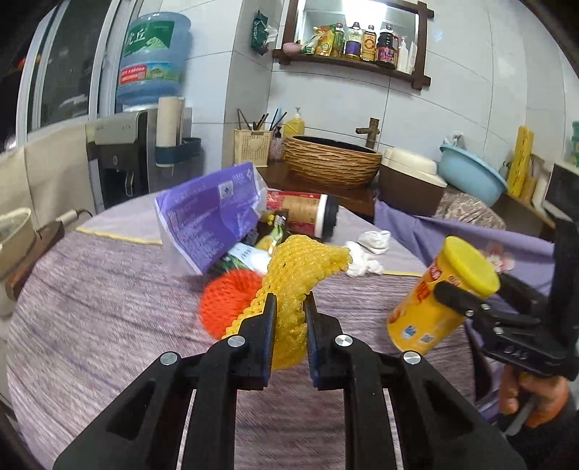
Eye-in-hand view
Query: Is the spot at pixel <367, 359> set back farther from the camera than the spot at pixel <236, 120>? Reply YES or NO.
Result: NO.
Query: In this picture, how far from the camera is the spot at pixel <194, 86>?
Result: Depth: 656 mm.
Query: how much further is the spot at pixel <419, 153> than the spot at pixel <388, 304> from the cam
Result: It's 613 mm farther away.
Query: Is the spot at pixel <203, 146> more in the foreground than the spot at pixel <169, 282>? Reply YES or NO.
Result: NO.
